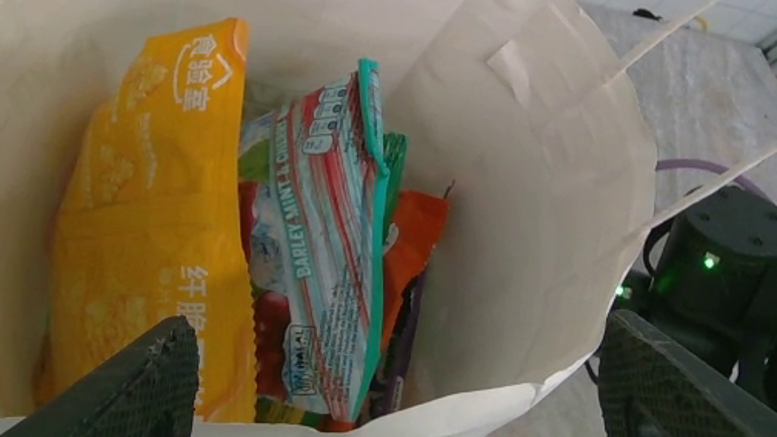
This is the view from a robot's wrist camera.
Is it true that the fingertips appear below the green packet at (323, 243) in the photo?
yes
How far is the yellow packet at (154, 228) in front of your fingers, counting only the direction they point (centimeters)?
8.0
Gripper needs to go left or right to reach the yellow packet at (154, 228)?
left
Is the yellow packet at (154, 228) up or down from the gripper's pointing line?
down
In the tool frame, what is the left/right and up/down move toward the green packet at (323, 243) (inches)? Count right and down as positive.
(-1.0, 2.3)
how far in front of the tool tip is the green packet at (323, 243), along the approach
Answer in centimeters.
10.1
